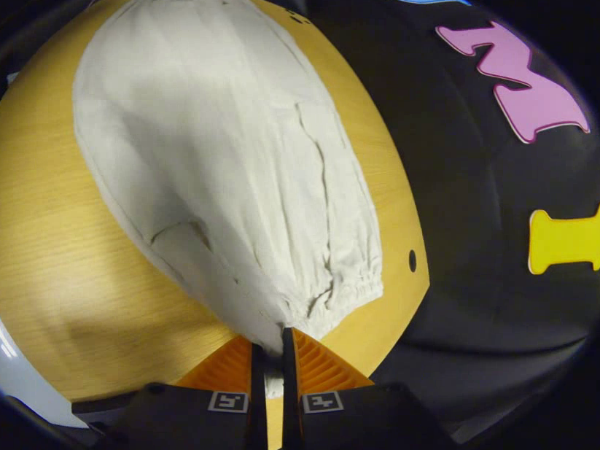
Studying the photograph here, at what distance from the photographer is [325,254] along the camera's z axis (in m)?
0.234

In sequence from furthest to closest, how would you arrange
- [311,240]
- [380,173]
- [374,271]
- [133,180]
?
1. [380,173]
2. [374,271]
3. [311,240]
4. [133,180]

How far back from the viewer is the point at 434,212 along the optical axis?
56.8 cm

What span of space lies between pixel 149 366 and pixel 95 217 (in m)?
0.113

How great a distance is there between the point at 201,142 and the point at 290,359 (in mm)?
164

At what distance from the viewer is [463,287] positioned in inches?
21.23

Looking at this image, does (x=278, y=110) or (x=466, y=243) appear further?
(x=466, y=243)

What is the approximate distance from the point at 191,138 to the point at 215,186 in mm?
44

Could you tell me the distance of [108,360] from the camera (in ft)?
0.271

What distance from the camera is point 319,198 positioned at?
244 millimetres

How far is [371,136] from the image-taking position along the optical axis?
0.466 metres

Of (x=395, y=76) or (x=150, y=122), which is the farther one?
(x=395, y=76)

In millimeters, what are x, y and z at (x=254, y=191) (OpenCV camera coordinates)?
(-34, -29, 177)

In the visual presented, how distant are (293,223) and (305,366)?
13.6cm

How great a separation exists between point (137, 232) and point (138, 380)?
113mm

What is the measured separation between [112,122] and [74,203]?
2.50 inches

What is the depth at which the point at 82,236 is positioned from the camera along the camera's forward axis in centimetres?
9.1

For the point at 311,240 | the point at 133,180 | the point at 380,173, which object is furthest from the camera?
the point at 380,173

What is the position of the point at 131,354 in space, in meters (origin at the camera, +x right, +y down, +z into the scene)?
(-0.100, 0.092, 0.095)

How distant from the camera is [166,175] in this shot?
0.128 metres

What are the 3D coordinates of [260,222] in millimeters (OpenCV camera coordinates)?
(-30, -3, 175)

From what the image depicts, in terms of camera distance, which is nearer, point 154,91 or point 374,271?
point 154,91

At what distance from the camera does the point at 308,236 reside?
21.8 centimetres
